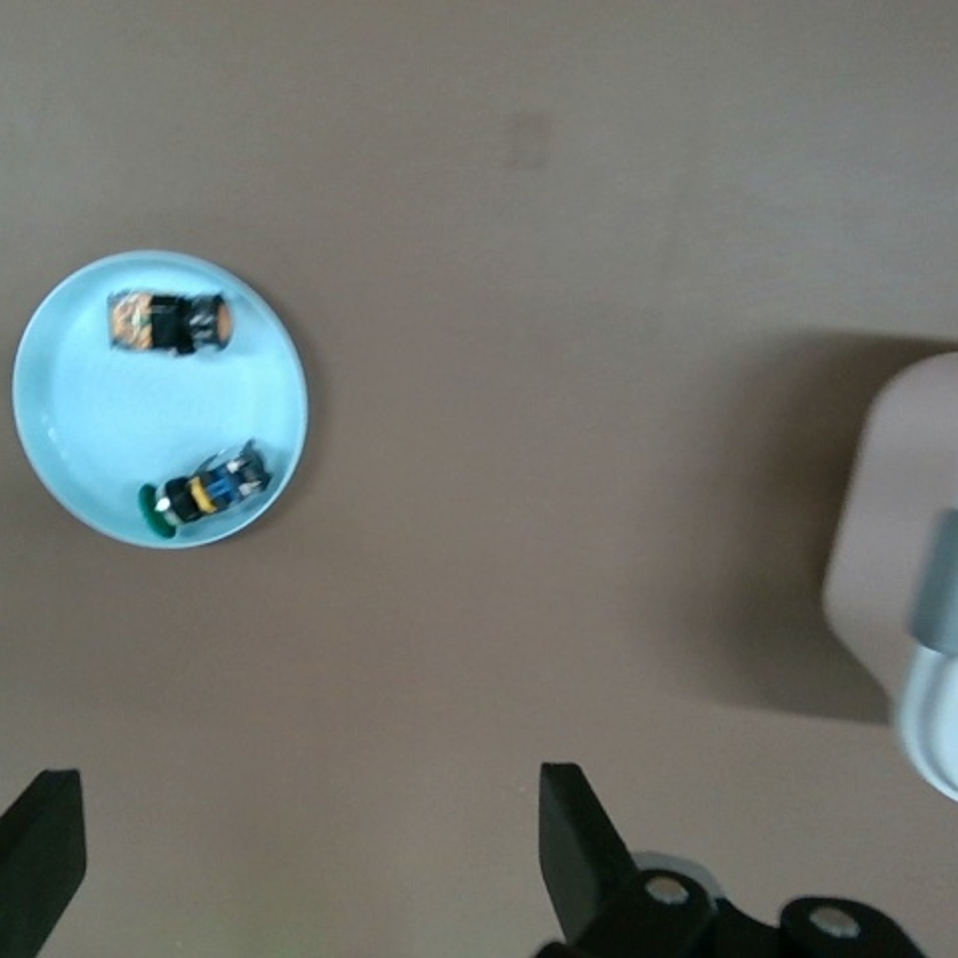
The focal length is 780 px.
How far to go forward till I'm level with the pale blue plate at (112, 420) in inches?
13.6 in
Am I supposed to move up or down in my camera frame to point at the pale blue plate?
up
teleop check: sideways distance from claw to the pale blue plate in inches?
6.1 in left
